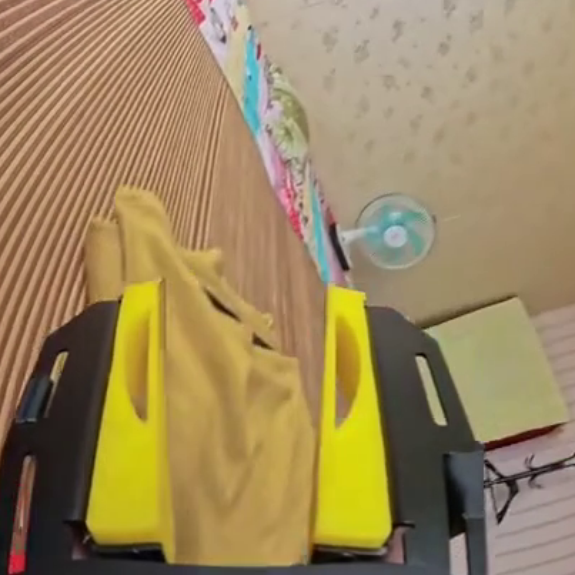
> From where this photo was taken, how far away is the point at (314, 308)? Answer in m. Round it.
The depth is 1.07 m.
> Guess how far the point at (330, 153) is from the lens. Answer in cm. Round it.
Approximately 186 cm.
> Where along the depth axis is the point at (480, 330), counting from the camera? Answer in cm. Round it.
Maybe 280 cm.
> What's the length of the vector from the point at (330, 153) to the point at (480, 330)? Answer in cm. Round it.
181 cm or so.
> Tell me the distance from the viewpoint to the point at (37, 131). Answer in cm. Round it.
The point at (37, 131) sits about 24 cm away.
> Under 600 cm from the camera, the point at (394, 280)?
Yes
